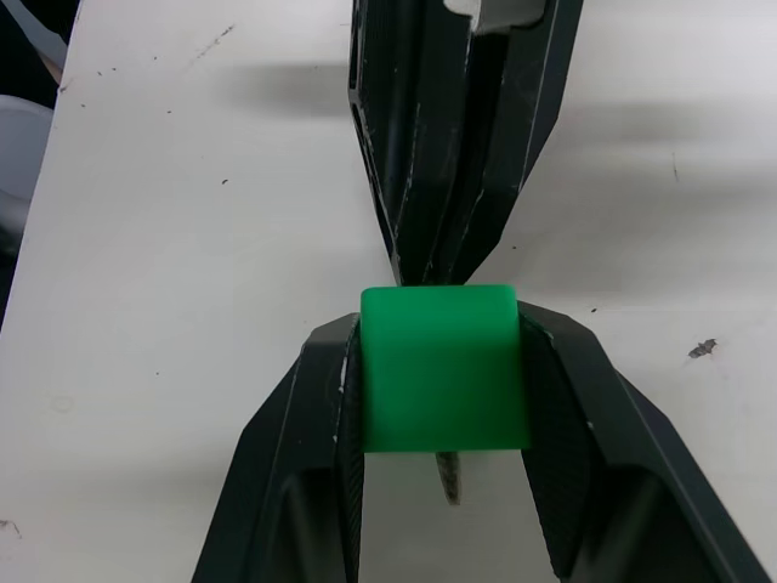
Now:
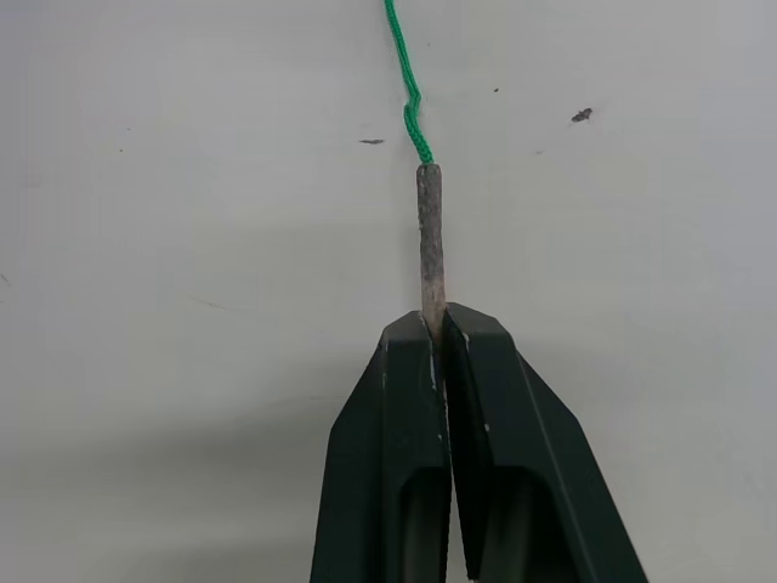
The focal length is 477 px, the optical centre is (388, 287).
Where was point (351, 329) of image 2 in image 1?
out of view
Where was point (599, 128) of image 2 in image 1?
[721, 364]
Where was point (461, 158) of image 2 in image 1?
hidden
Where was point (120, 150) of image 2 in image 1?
[158, 362]
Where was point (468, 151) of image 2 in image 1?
hidden
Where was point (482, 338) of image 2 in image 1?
on the gripper
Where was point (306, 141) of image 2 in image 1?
hidden
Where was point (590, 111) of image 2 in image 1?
[713, 343]
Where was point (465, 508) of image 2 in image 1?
on the gripper
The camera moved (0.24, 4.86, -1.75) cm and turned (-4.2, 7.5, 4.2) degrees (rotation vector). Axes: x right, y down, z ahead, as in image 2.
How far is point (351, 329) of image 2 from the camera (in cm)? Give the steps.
In image 1: out of view, so can't triangulate
Depth by eye ≈ 11.0 cm
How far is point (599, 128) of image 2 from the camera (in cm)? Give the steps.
In image 1: (721, 364)
Lens distortion: small
With the camera's turn undone = (721, 364) rotated by (4.2, -7.5, -4.2) degrees = (637, 304)
Parallax in y = 304 - 128 = 176 px
Pixels from centre = 304 - 287 = 17 px
Depth = (focal length × move down - pixels from centre × move ahead) / parallax = (477 × 4.86 - 17 × (-1.75)) / 176 = (2318.22 - (-29.75)) / 176 = 2347.97 / 176 = 13.3 cm
